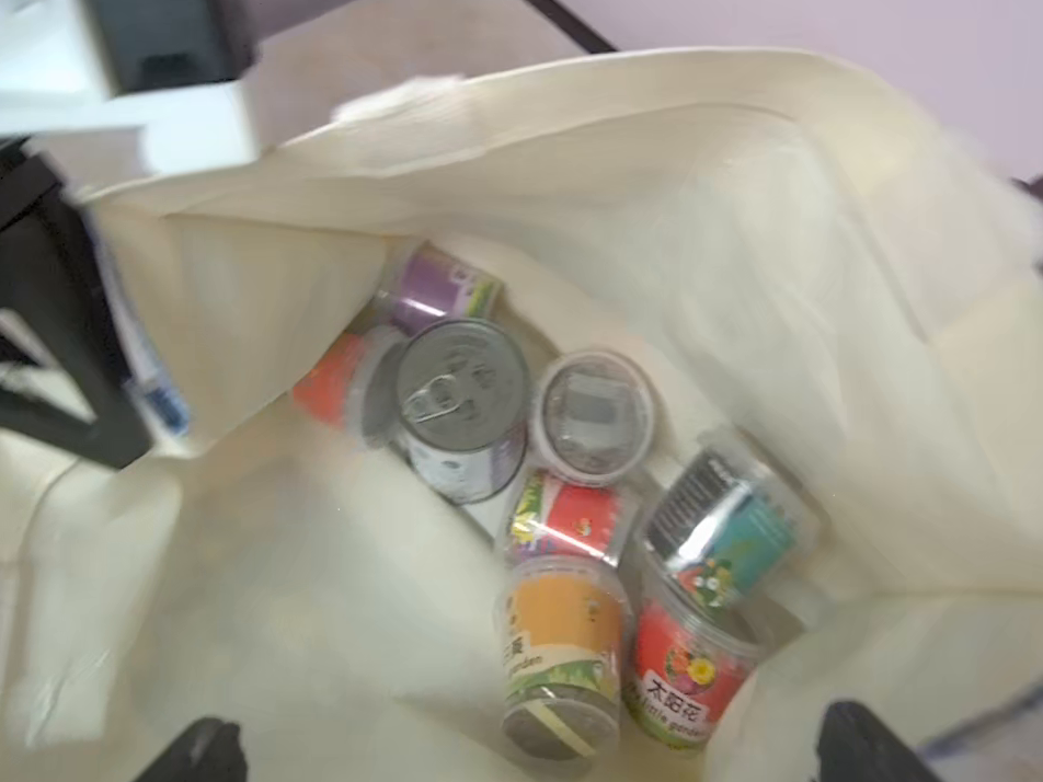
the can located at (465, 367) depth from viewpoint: 0.409 m
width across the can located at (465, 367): 0.069 m
